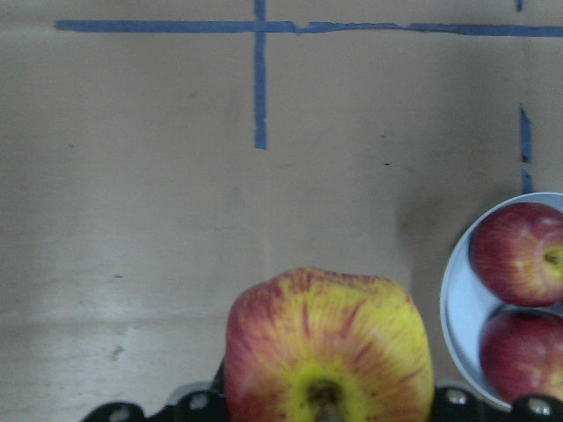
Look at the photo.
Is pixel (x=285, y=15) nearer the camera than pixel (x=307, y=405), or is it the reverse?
pixel (x=307, y=405)
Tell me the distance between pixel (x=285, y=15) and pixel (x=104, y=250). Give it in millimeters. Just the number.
246
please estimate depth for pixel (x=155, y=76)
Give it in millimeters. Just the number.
333
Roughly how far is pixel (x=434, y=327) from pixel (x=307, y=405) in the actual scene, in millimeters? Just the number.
267
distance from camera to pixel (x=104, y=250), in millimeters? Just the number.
327
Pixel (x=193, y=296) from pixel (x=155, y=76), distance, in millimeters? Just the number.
183
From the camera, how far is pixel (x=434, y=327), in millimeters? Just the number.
351
